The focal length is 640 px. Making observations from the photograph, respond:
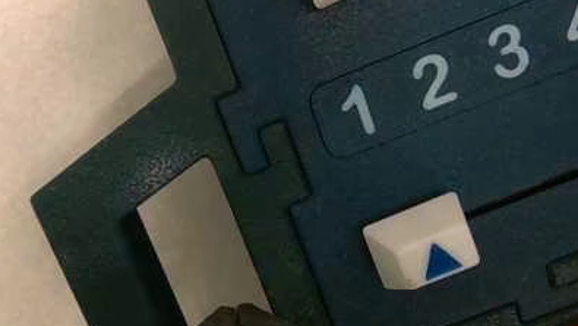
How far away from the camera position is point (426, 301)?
0.421ft

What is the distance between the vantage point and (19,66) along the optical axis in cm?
18.6

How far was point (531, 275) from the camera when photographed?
13.0 centimetres

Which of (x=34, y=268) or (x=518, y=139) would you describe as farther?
(x=34, y=268)

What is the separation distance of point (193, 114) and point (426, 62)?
0.139 feet

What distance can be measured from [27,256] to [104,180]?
9.7 centimetres

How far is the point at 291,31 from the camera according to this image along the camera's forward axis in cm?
11.5

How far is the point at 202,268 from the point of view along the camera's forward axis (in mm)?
194

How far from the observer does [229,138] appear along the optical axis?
4.63 inches

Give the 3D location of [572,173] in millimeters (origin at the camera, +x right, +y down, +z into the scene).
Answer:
(53, 2, 129)

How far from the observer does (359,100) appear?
11.9 cm

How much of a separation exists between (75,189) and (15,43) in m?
0.092

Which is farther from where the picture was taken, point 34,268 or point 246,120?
point 34,268

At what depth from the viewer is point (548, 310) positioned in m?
0.132

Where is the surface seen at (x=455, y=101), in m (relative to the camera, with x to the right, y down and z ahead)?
(0.029, -0.011, 0.122)

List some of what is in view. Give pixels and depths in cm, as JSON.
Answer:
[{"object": "slider panel", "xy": [511, 44], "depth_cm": 12.2}]
